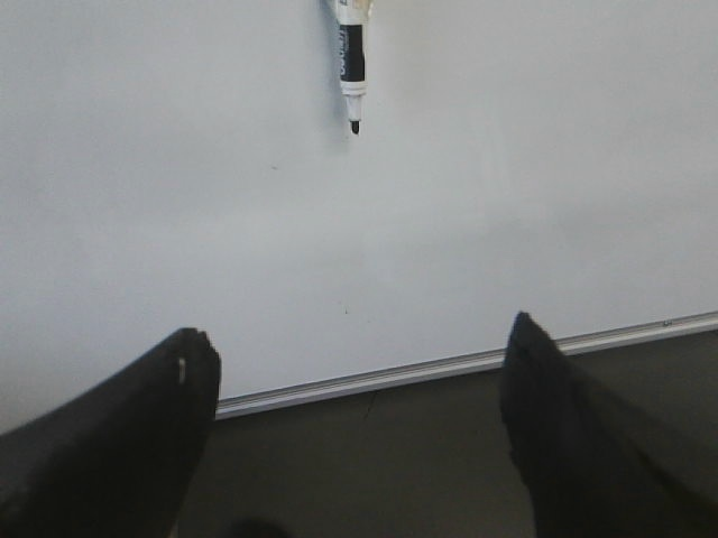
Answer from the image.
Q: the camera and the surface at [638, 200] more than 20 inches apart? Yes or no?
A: no
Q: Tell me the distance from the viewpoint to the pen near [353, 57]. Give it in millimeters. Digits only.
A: 283
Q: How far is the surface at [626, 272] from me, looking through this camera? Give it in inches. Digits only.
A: 15.9
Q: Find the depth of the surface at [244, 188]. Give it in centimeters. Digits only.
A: 33.7
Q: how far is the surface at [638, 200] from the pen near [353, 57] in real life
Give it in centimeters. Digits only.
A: 22.2
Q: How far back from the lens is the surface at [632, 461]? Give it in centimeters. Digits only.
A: 7.1
